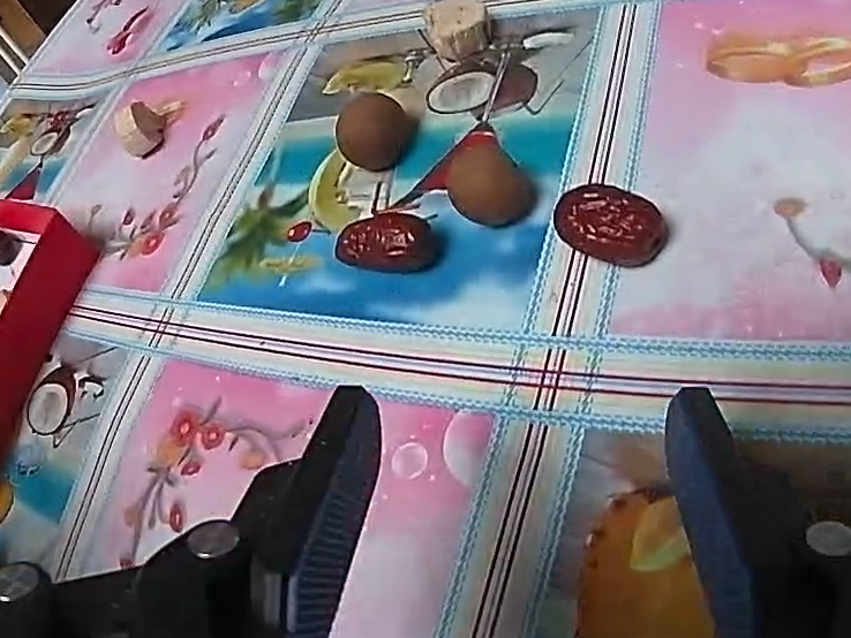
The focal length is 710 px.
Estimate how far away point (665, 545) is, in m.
0.135
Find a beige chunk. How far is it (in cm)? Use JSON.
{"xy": [457, 19], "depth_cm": 24.6}
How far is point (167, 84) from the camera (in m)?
0.330
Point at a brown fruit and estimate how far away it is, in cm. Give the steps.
Location: (373, 133)
Endpoints: (351, 163), (394, 99)
Span in pixels = sqrt((394 - 351)**2 + (163 - 99)**2) = 77 px
True span ~ 2.5 cm
Depth = focal length * true span / span in pixels = 710 * 2.5 / 77 = 23.1 cm
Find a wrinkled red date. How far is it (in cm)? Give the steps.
Location: (603, 221)
Endpoints: (555, 205), (665, 242)
Span in pixels = sqrt((665 - 555)**2 + (242 - 205)**2) = 116 px
True span ~ 2.9 cm
Depth = focal length * true span / span in pixels = 710 * 2.9 / 116 = 17.8 cm
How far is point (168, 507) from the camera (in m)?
0.177
